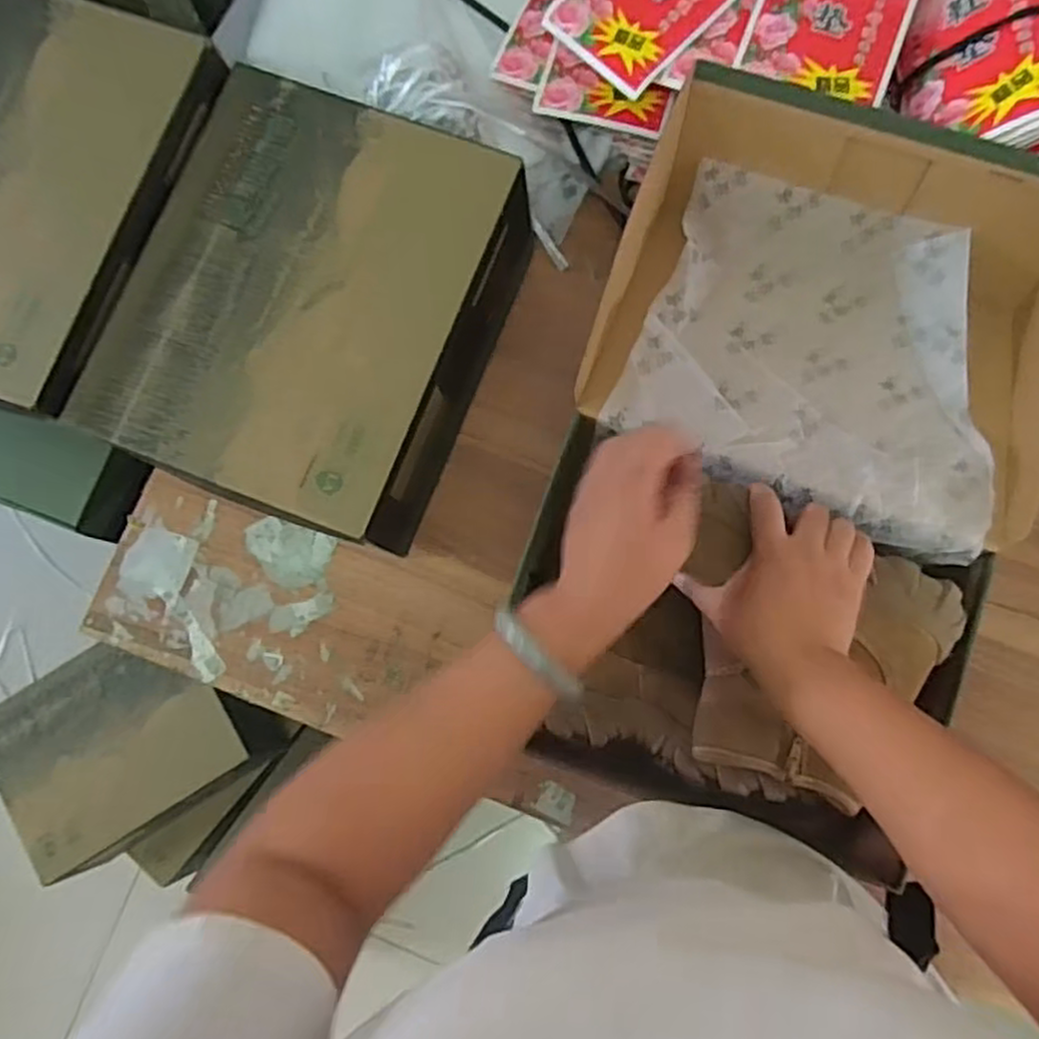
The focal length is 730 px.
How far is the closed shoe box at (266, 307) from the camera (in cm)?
61.8
